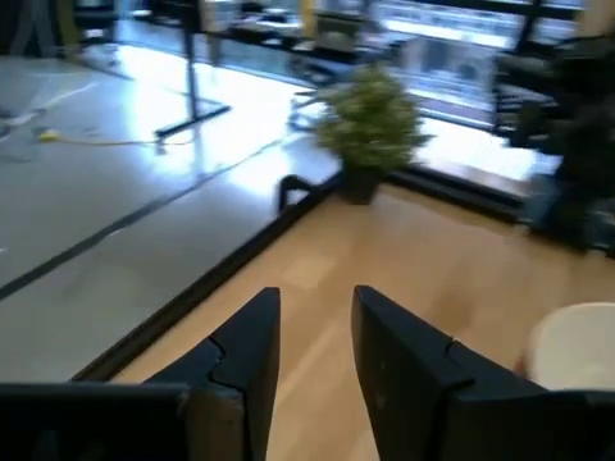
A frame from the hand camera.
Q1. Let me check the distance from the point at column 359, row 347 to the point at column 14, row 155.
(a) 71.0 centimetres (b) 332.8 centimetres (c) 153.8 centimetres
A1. (b)

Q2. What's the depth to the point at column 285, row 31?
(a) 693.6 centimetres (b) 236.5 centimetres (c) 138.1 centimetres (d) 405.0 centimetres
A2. (b)

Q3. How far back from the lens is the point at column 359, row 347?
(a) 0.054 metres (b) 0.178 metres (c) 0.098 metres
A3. (c)

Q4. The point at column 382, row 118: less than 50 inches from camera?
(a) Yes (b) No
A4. (a)

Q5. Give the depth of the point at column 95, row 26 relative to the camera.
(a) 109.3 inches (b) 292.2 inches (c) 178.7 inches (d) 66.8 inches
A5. (c)

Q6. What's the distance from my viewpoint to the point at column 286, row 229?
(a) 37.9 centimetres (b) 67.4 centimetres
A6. (b)

